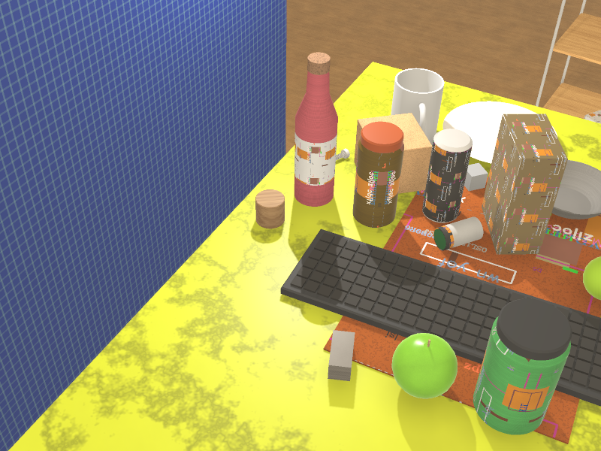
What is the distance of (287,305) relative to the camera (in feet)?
3.25

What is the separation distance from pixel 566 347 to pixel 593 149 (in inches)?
23.55

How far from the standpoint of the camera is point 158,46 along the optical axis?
3.821 ft

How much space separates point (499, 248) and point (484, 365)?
0.28 metres

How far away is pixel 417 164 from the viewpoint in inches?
44.61

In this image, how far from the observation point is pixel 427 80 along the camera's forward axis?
4.084 ft

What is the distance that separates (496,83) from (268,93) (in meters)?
1.41

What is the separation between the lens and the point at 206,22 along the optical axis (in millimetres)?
1263

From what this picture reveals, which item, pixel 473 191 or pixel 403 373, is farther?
pixel 473 191

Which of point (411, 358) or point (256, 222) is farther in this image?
point (256, 222)

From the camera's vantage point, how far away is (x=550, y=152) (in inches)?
38.05

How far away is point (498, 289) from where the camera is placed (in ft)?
3.27

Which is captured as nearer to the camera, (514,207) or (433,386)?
(433,386)

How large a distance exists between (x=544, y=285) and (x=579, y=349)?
4.86 inches

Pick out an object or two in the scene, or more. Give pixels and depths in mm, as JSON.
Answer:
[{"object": "keyboard", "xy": [430, 304], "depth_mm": 973}, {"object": "block", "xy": [341, 355], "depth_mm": 893}, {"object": "jar", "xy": [522, 365], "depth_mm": 766}, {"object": "cylinder", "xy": [270, 208], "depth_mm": 1075}]

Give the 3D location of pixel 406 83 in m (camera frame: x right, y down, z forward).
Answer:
(0.173, -0.232, 1.251)

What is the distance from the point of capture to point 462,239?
105.7 cm

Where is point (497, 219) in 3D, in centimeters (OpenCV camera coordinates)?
(27.3, -0.9, 105.9)
